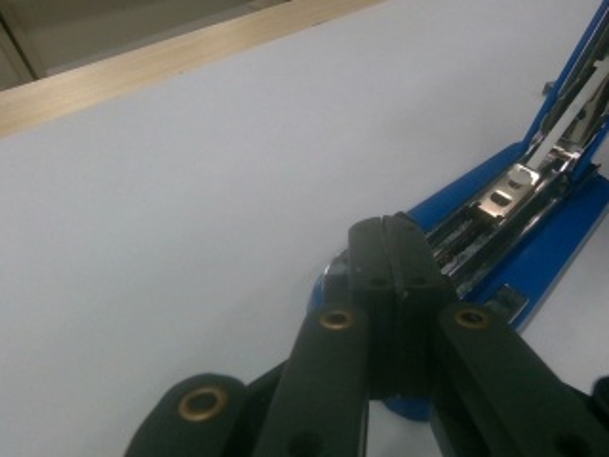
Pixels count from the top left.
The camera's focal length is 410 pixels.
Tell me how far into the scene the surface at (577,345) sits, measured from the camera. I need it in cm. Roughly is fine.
~13 cm
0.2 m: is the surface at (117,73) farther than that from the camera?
Yes
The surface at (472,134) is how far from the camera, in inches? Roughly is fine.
~8 in
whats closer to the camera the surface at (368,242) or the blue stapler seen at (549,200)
The surface at (368,242)
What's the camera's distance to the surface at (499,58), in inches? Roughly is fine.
~10 in
